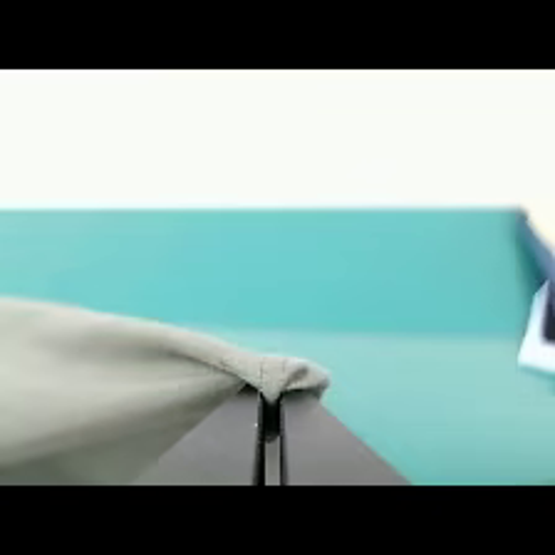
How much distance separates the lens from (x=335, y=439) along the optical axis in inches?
4.86

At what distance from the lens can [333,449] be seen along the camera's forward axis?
118mm

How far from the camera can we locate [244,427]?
0.427ft

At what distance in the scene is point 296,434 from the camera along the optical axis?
5.18 inches

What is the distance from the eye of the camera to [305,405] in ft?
0.481

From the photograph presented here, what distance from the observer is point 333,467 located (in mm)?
112

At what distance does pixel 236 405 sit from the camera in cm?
14.1
